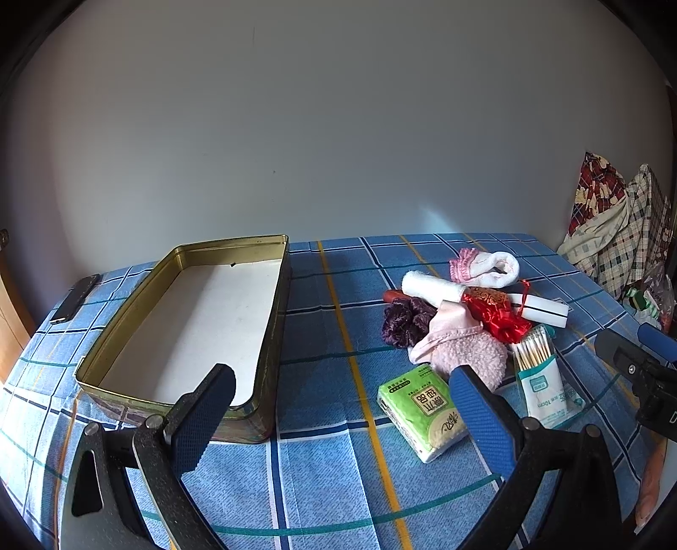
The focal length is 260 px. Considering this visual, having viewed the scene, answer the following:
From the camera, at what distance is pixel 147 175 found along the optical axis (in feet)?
1.10

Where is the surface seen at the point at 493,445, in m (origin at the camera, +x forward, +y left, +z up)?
(0.064, -0.050, -0.051)

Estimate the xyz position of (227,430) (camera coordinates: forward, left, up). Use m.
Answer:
(0.149, 0.079, -0.096)

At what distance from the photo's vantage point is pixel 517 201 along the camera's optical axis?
505 mm

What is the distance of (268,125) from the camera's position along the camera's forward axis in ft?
1.14

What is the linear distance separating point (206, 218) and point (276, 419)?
0.38 meters

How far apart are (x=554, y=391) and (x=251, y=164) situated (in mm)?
500

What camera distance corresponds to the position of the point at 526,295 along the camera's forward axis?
22.1 cm

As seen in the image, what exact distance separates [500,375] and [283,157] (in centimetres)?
42.4

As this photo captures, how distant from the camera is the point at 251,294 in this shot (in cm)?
32.3

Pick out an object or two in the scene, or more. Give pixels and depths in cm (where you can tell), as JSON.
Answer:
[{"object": "phone", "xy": [73, 298]}, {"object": "swab pack", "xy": [540, 376], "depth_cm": 17.4}, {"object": "open gold tin", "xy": [271, 321], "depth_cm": 21.5}, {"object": "green tissue pack", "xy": [422, 409], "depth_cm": 16.4}]

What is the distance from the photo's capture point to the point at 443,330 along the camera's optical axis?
217 millimetres

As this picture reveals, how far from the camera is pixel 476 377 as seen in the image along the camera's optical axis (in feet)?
0.30

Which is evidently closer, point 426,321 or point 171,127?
point 426,321

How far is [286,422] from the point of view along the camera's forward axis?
0.601ft

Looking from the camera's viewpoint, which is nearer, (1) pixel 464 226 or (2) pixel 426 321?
(2) pixel 426 321

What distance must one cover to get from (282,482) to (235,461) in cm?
3.9
